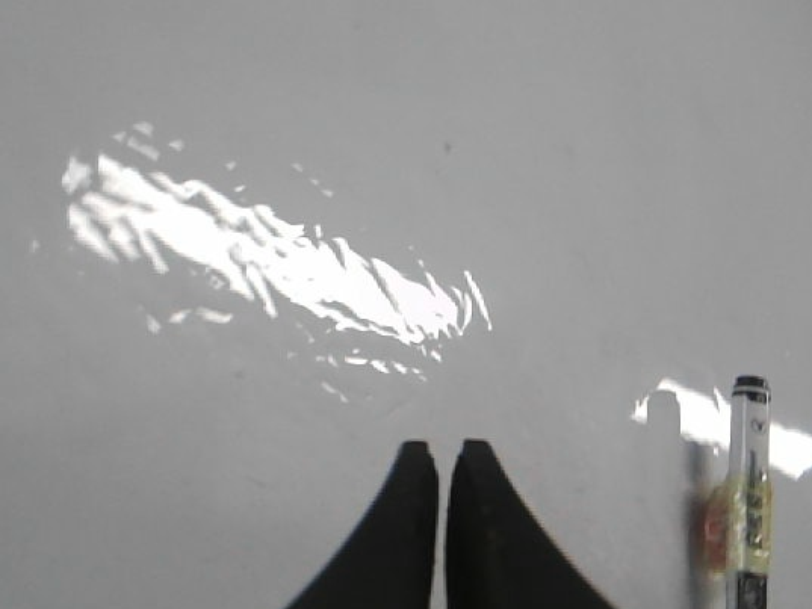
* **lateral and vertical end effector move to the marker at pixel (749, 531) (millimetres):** 123 to the right; 127 down
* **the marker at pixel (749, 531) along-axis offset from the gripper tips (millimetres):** 148
